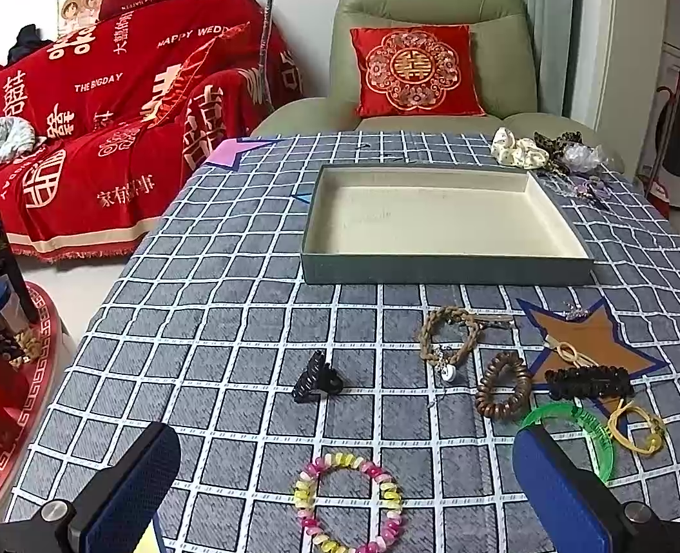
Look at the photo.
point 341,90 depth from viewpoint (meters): 1.35
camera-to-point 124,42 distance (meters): 1.41
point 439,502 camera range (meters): 0.21
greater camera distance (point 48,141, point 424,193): point 48,141
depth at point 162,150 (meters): 1.13
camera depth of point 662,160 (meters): 1.30
